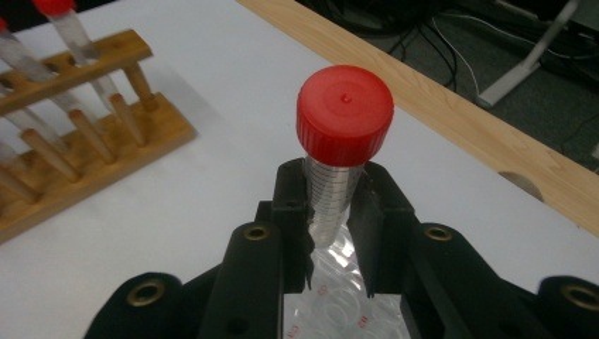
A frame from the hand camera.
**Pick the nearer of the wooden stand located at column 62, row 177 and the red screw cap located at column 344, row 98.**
the red screw cap

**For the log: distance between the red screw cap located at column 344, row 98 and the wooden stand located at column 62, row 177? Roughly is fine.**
29 cm

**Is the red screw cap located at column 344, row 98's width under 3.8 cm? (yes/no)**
yes

